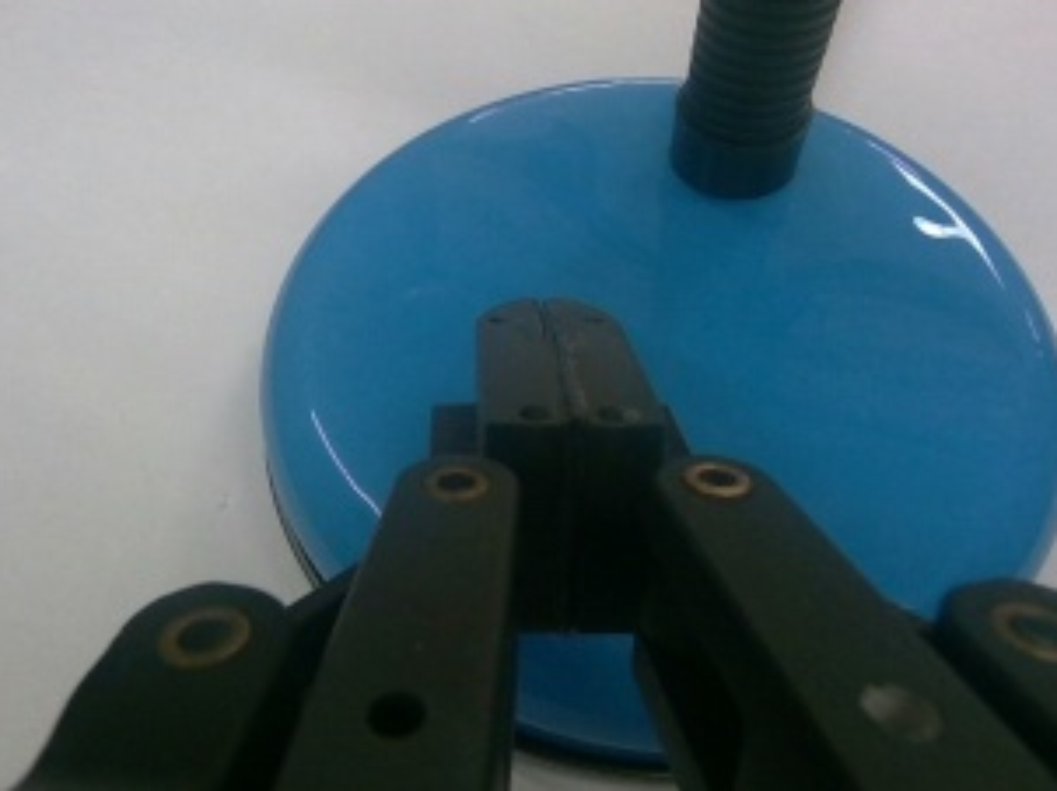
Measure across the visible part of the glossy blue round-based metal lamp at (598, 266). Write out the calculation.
Real size: about 12.8 cm
Edges: (307, 248), (1034, 294)
Size in the image = sqrt((1034 - 307)^2 + (294 - 248)^2) = 728 px
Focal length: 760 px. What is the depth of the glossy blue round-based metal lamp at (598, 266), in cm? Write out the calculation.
Depth = focal length * real size / size in the image = 760 * 12.8 / 728 = 13.4 cm
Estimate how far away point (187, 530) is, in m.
0.139
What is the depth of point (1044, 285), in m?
0.159
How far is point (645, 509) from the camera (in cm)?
7.5
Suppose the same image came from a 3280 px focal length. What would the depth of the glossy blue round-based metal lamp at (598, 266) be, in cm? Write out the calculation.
Depth = focal length * real size / size in the image = 3280 * 12.8 / 728 = 57.7 cm
